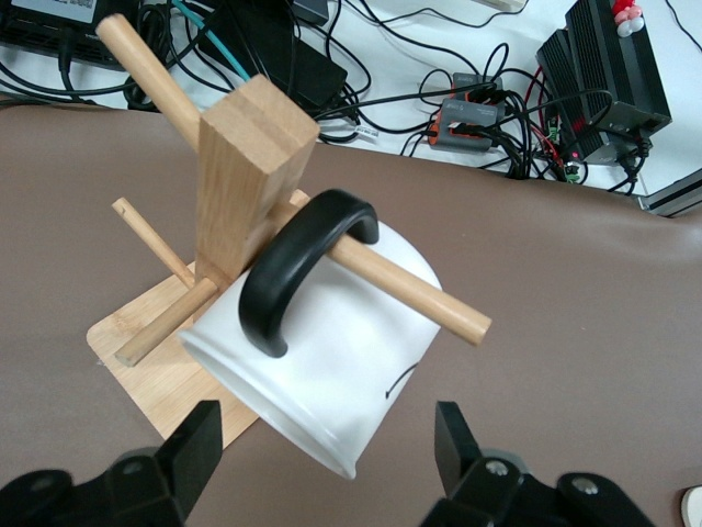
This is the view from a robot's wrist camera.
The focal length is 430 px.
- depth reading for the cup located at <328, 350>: 15 cm
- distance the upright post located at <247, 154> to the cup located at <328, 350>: 7 cm
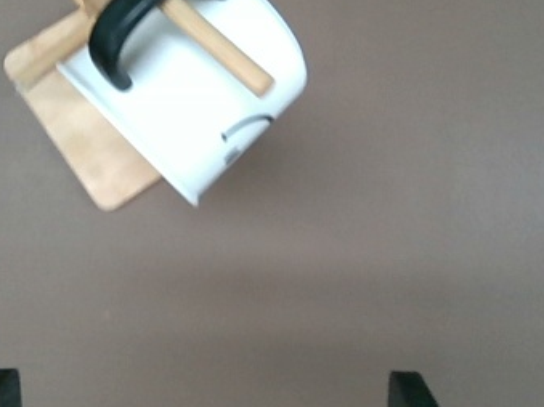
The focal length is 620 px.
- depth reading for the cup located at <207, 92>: 27 cm
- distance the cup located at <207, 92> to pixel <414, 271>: 38 cm
